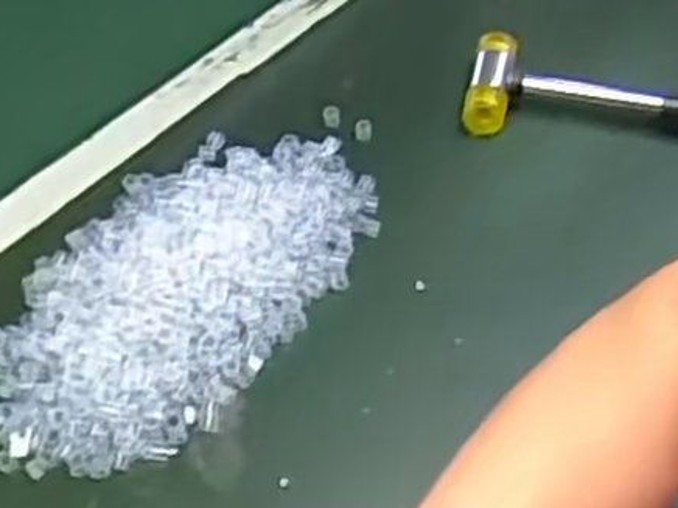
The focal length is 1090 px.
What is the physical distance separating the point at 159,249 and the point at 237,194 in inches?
1.99

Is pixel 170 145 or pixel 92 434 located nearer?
pixel 92 434

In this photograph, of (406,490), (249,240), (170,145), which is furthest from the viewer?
(170,145)

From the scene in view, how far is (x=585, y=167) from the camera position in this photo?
610 mm

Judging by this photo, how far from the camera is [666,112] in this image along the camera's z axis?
60.6 centimetres

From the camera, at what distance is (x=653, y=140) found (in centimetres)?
60.6

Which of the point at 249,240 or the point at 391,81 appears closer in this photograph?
the point at 249,240

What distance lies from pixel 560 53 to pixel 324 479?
31.0 centimetres

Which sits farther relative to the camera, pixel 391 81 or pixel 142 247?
pixel 391 81

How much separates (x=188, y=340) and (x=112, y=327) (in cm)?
3.8

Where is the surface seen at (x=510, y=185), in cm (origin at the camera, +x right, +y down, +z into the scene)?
(9.8, -3.9, 61.7)

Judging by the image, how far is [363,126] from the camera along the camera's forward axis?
2.033 feet

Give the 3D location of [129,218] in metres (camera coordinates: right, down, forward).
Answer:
(-0.109, -0.019, 0.583)

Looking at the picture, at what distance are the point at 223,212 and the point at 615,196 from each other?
0.22 metres

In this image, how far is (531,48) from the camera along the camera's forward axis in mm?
663

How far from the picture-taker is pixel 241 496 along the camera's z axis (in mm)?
505

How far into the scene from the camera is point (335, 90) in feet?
2.13

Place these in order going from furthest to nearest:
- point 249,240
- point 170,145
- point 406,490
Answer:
point 170,145 > point 249,240 > point 406,490

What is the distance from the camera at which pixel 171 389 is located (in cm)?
52.7

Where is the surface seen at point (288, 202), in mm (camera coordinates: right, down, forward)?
(-27, -27, 582)

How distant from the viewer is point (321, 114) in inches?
24.98

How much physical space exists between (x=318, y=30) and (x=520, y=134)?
0.15 meters

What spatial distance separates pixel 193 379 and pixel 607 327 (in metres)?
0.22
